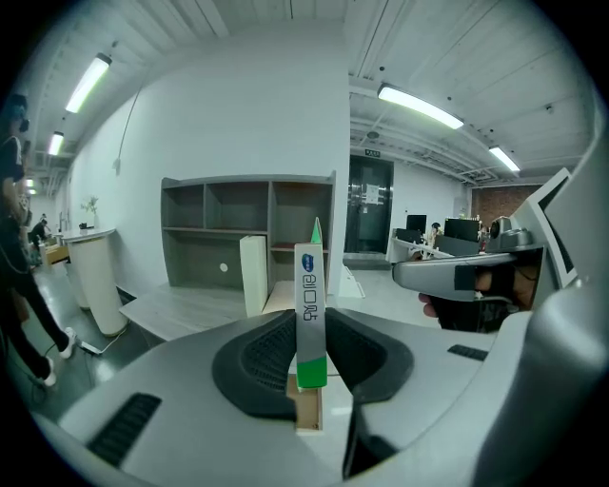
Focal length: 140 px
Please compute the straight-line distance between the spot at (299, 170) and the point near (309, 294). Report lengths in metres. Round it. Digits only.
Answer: 0.6
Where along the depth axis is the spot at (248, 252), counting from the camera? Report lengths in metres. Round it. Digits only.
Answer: 0.5
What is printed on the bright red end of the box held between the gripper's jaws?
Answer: The end of the box is green, not red.
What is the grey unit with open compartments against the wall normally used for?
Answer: It is normally used for storing and displaying items such as books.
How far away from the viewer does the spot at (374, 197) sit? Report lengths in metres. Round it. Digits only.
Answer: 3.4
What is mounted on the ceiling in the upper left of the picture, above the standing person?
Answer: Fluorescent light fixtures
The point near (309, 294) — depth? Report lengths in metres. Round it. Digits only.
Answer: 0.1
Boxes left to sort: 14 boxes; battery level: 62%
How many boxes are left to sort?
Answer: 14 boxes
